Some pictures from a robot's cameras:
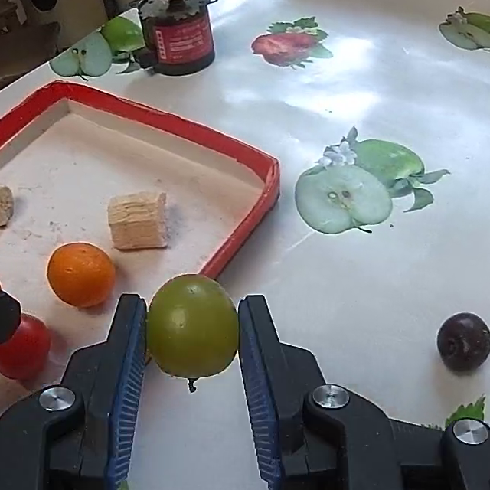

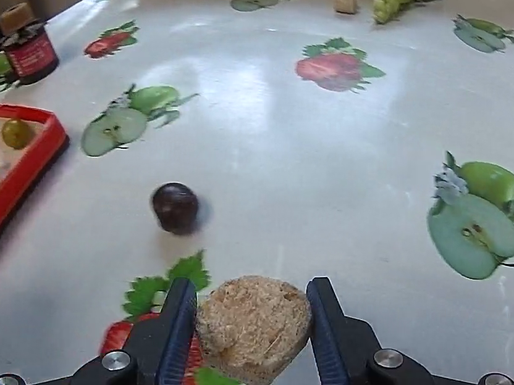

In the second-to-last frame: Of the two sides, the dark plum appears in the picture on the right.
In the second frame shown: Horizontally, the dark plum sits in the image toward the left.
